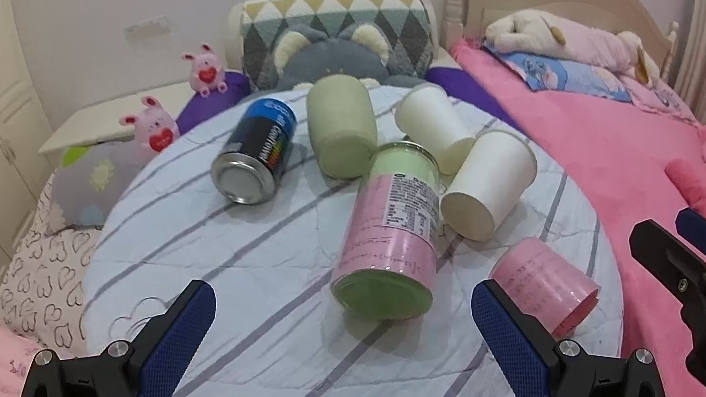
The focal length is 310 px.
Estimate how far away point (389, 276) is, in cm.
16.8
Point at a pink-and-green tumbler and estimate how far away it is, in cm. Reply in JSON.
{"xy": [389, 235], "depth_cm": 18.3}
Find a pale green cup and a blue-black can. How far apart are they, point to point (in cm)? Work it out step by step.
Pale green cup: pixel (341, 124), depth ~ 29.2 cm
Blue-black can: pixel (258, 154), depth ~ 26.7 cm
Difference in the image plane ~ 8.0 cm
Depth difference = 29.2 - 26.7 = 2.5 cm
Distance = sqrt(difference in the image plane**2 + depth difference**2) = sqrt(8.0**2 + 2.5**2) = 8.4 cm
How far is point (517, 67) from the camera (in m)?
0.88
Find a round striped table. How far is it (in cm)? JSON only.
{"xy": [258, 366], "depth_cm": 17.9}
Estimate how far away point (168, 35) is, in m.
1.05
